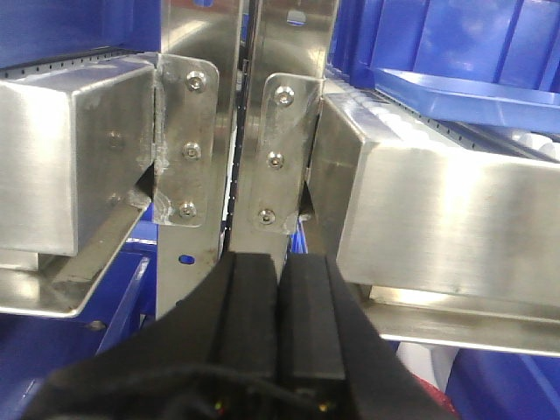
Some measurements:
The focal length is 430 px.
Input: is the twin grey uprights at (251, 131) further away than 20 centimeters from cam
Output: yes
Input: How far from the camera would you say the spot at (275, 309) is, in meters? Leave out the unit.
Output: 0.088
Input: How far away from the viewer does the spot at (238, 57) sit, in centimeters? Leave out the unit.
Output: 30.5
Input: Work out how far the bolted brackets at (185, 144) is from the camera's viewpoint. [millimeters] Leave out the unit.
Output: 295
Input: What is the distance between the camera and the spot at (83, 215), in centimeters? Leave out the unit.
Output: 17.8
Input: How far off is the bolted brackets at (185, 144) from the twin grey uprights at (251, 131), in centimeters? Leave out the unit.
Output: 4.6
